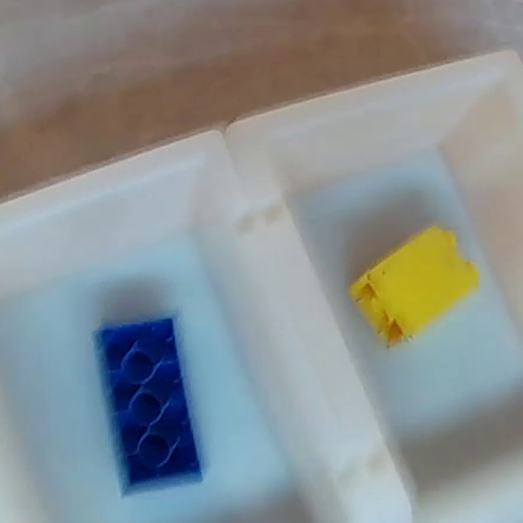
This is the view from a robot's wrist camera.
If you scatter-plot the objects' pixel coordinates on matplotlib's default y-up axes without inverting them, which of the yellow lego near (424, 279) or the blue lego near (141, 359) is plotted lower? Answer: The yellow lego.
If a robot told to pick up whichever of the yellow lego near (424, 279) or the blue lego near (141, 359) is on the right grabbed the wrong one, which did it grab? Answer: The blue lego.
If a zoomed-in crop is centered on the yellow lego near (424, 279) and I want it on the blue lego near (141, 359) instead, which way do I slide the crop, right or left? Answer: Left.
